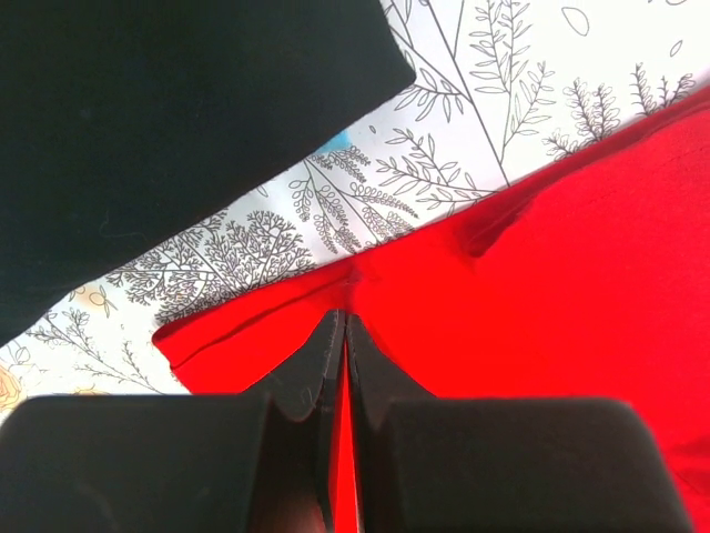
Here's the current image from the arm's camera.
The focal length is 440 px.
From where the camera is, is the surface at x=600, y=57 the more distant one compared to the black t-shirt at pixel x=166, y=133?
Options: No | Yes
Yes
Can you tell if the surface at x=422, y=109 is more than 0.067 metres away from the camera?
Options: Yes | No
Yes
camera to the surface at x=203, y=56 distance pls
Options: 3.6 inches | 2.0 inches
3.6 inches
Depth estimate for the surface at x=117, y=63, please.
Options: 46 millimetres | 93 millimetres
93 millimetres
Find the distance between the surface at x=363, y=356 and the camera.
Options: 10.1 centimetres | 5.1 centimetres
10.1 centimetres
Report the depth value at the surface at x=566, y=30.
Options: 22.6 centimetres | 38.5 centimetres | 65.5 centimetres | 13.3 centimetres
13.3 centimetres
